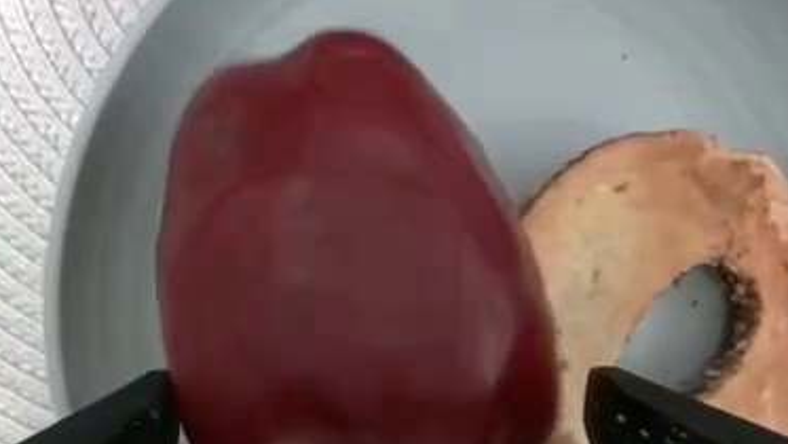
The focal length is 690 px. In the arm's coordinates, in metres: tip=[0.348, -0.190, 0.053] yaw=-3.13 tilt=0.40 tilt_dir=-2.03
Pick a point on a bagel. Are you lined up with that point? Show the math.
Bagel: pixel (664, 204)
Going straight down, the gripper lands at: (384, 400)
Gap right in the image: about 0.073 m
Gap up in the image: about 0.036 m
Image right, in the arm's axes = (cos(yaw), sin(yaw)) = (cos(-3.13), sin(-3.13)) = (-1.000, -0.012)
Image up, in the arm's axes = (-sin(yaw), cos(yaw)) = (0.012, -1.000)
Move = gap right * image right + gap up * image up = 0.073 * (-1.000, -0.012) + 0.036 * (0.012, -1.000) = (-0.073, -0.037) m
New position = tip + move = (0.348, -0.190) + (-0.073, -0.037) = (0.275, -0.227) m
Distance to move = sqrt((-0.073)^2 + (-0.037)^2) = 0.082 m
Lined up (within 0.02 m)? 0.082 >= 0.02, so no
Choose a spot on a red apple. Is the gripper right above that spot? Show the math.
Red apple: pixel (360, 335)
Going straight down, the gripper lands at: (384, 400)
Gap right in the image: about -0.006 m
Gap up in the image: about 0.011 m
Image right, in the arm's axes = (cos(yaw), sin(yaw)) = (cos(-3.13), sin(-3.13)) = (-1.000, -0.012)
Image up, in the arm's axes = (-sin(yaw), cos(yaw)) = (0.012, -1.000)
Move = gap right * image right + gap up * image up = -0.006 * (-1.000, -0.012) + 0.011 * (0.012, -1.000) = (0.006, -0.011) m
New position = tip + move = (0.348, -0.190) + (0.006, -0.011) = (0.354, -0.201) m
Distance to move = sqrt(0.006^2 + (-0.011)^2) = 0.013 m
Lined up (within 0.02 m)? 0.013 < 0.02, so yes
